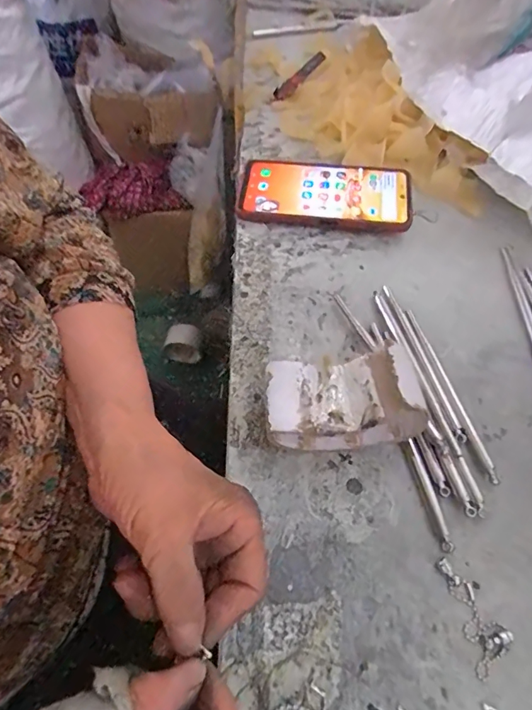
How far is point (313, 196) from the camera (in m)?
0.420
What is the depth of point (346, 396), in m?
0.262
